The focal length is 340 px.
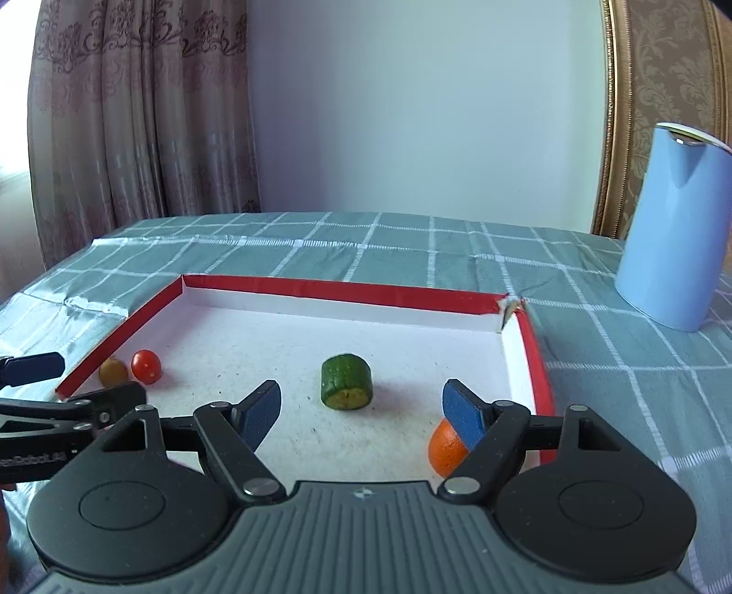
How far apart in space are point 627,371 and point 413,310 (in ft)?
0.661

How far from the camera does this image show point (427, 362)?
25.2 centimetres

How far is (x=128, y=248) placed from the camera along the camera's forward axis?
0.499 metres

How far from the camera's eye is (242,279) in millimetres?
313

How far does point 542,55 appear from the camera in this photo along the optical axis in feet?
2.204

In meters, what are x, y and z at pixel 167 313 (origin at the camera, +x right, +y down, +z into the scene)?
(-0.190, 0.009, 0.297)

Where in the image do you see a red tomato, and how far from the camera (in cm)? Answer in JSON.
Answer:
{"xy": [145, 366], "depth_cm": 22.2}

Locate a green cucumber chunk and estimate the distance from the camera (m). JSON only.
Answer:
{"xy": [346, 382], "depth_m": 0.202}

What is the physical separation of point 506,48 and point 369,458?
106.0 centimetres

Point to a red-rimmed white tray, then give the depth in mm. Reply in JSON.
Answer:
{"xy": [339, 290], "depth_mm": 297}

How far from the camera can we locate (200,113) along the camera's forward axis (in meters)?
0.994

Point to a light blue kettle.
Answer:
(670, 226)

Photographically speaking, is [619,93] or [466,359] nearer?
[466,359]

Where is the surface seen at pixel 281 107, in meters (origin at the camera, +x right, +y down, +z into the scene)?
(-0.297, -0.737, 1.100)

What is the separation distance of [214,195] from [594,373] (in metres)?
1.285

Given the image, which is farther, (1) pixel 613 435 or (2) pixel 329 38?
(2) pixel 329 38

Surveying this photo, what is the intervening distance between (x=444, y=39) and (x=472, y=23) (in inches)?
4.10

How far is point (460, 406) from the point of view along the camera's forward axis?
4.41 inches

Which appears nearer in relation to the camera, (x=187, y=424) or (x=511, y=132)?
(x=187, y=424)

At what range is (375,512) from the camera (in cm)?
5.1

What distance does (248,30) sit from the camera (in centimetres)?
96.9

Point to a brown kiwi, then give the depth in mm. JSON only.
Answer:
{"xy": [113, 371], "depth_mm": 212}

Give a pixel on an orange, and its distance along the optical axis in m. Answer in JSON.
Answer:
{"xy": [446, 448], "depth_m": 0.143}
